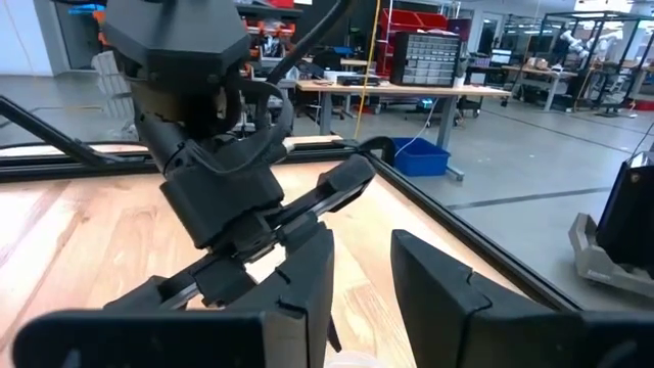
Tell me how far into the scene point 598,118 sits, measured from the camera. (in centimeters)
about 516.8 cm
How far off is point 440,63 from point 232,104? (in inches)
about 99.0 in
